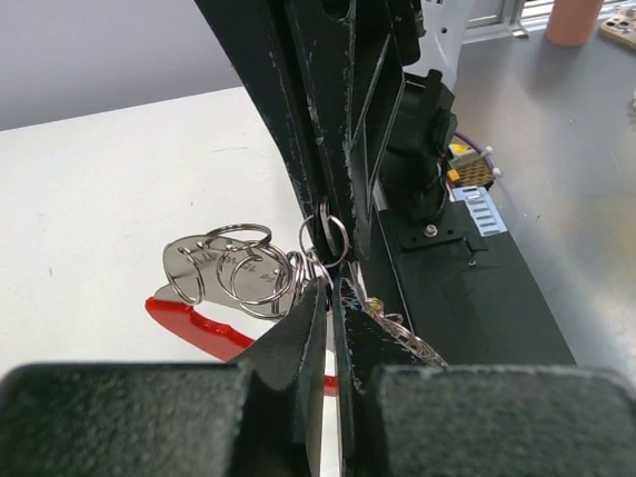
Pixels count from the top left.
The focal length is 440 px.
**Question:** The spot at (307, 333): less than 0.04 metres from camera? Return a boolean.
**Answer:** false

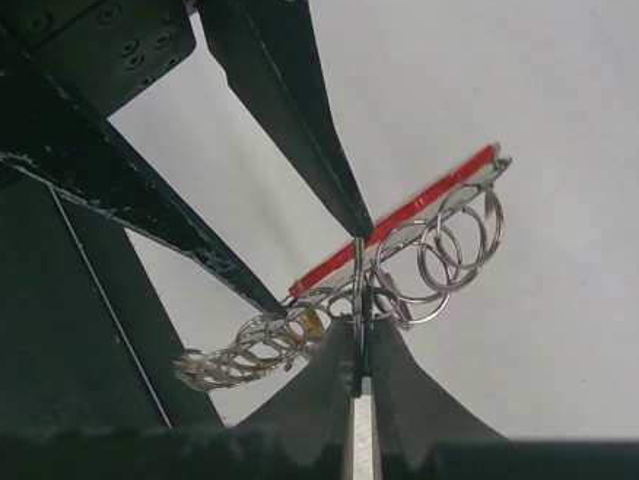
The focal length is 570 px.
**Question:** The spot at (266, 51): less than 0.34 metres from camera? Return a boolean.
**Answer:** true

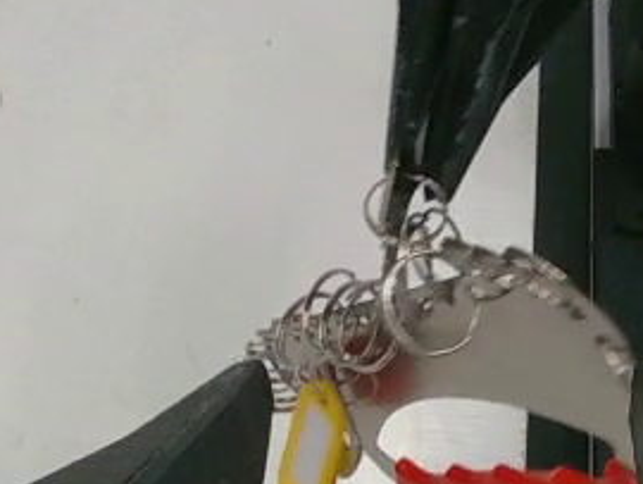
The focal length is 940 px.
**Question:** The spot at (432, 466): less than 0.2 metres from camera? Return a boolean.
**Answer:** false

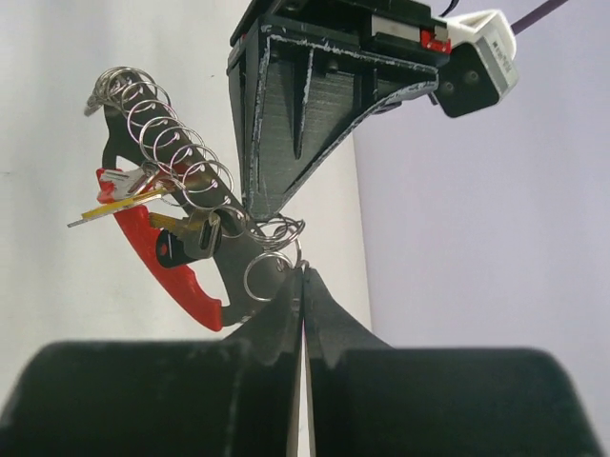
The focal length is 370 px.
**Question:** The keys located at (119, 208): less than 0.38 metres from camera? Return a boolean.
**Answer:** true

